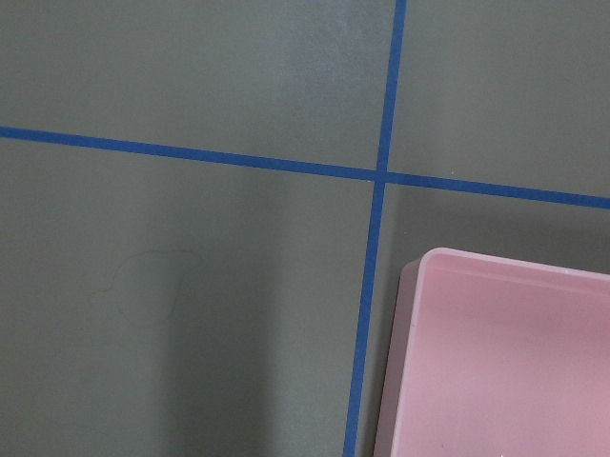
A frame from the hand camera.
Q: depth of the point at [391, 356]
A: about 36.8 cm
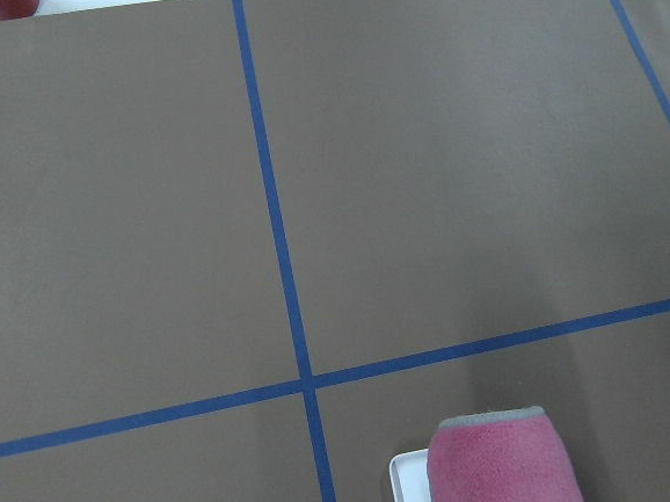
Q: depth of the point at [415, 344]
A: about 43.9 cm
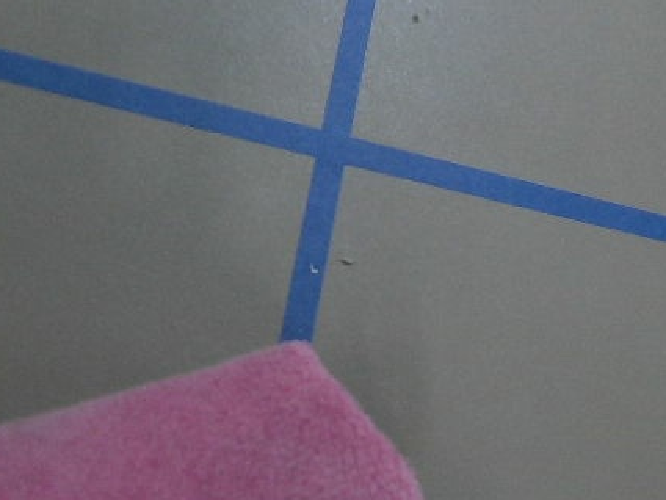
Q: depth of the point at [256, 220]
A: about 23.3 cm
